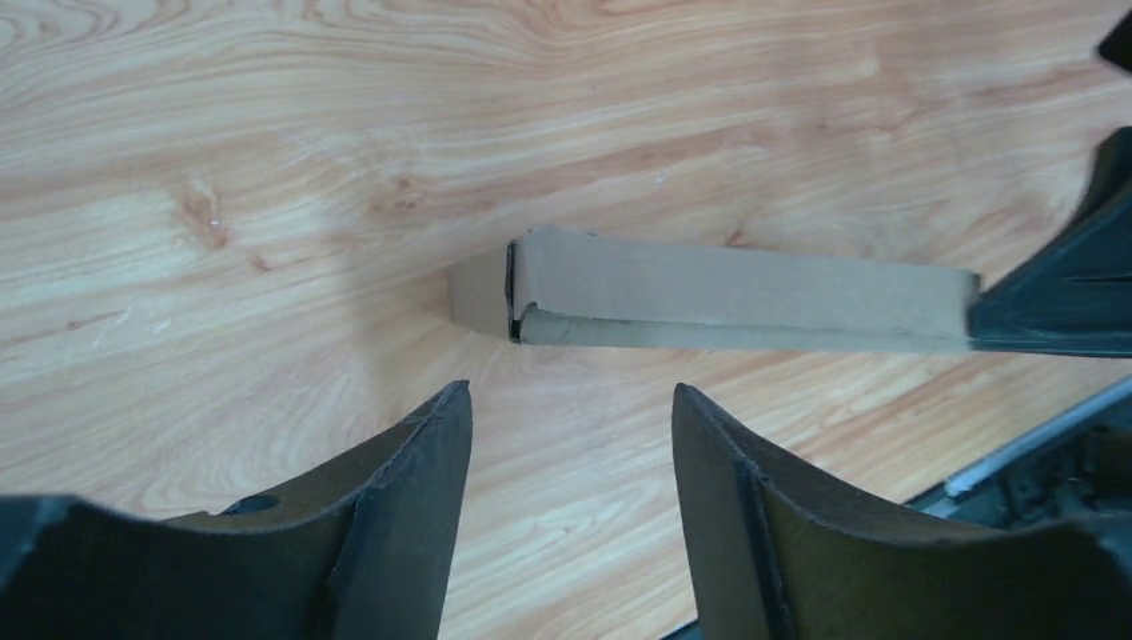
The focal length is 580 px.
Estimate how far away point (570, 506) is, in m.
0.31
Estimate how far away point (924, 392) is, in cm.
40.1
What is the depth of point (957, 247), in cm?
42.1
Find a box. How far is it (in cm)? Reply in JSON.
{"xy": [572, 287], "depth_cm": 17.1}
